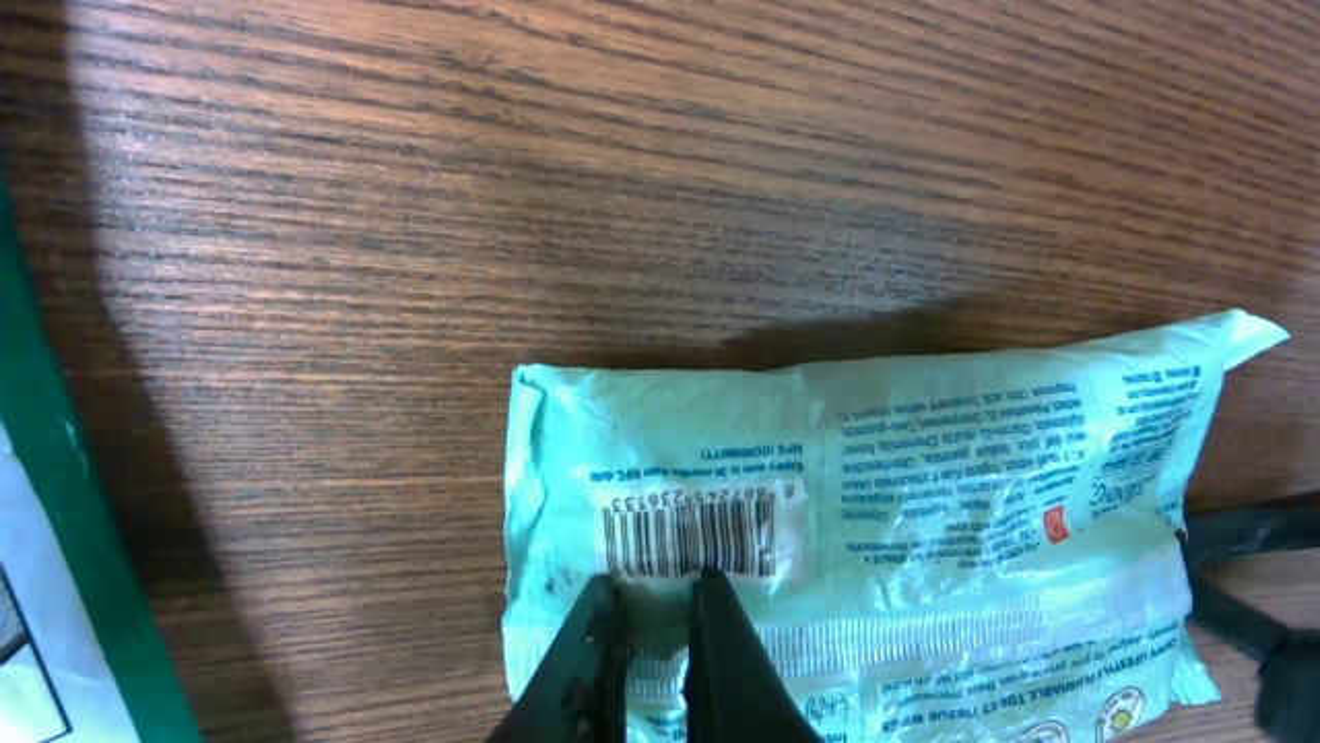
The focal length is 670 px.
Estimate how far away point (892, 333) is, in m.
0.117
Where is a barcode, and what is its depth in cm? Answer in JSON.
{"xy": [667, 543], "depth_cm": 9.1}
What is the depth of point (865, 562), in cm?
9.7
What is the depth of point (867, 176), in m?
0.108
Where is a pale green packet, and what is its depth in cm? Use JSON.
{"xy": [929, 498], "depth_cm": 9.8}
